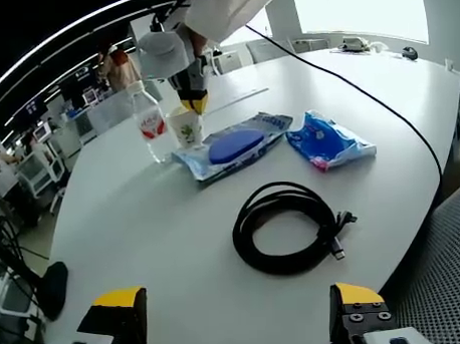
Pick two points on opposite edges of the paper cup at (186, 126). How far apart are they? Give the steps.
True span ≈ 6.4 cm
Opposite edges: (173, 134), (201, 118)
Span in the image = sqrt((201 - 173)^2 + (134 - 118)^2) = 32 px
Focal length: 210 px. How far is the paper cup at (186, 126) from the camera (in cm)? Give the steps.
Distance from the camera = focal length * true span / span in the image = 210 * 6.4 / 32 = 42.0 cm
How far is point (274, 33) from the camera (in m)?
2.598
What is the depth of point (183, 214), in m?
0.288
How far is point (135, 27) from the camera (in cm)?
374.2
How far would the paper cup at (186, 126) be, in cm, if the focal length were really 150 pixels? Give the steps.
Distance from the camera = focal length * true span / span in the image = 150 * 6.4 / 32 = 30.0 cm
